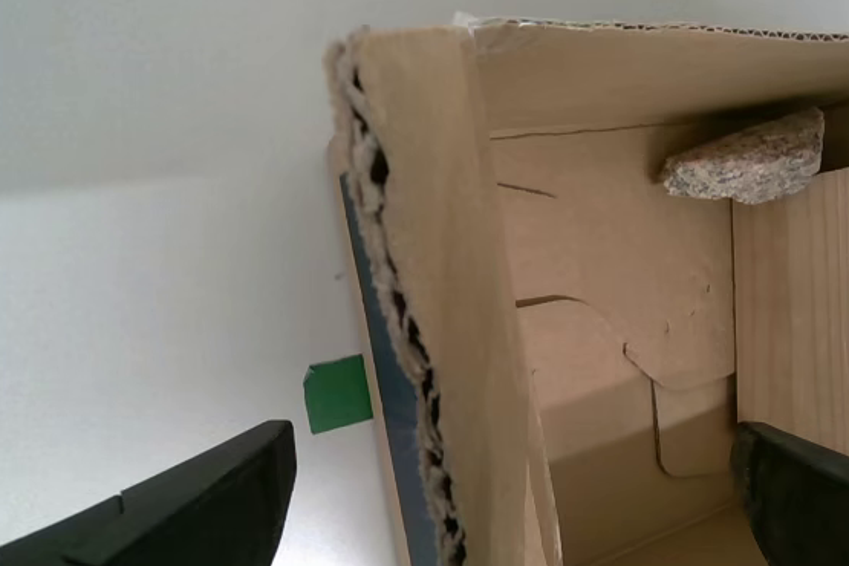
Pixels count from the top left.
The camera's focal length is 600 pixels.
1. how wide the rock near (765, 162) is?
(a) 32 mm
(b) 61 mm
a
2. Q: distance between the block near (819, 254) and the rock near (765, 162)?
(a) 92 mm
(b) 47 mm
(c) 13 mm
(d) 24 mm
b
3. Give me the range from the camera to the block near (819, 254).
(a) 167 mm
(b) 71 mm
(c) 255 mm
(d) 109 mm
c
